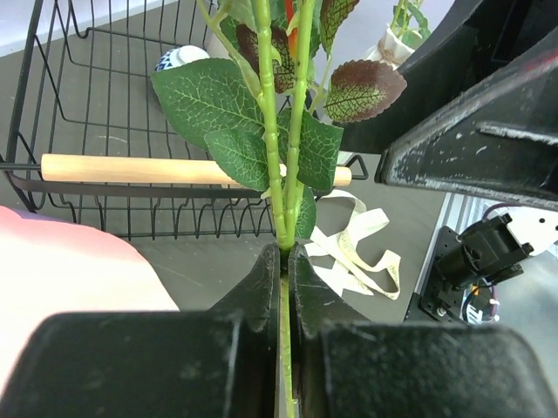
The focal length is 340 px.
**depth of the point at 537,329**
around 60.2 cm

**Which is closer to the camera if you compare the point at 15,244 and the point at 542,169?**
the point at 542,169

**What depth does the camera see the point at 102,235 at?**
around 34.7 cm

